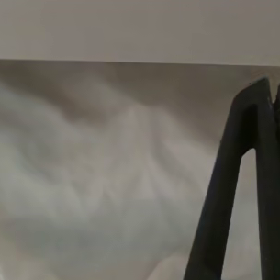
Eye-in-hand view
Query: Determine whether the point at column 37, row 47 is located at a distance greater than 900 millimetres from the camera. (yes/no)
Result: No.
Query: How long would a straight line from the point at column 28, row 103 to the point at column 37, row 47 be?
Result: It's about 282 millimetres.
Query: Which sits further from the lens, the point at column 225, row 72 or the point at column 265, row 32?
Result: Probably the point at column 225, row 72.
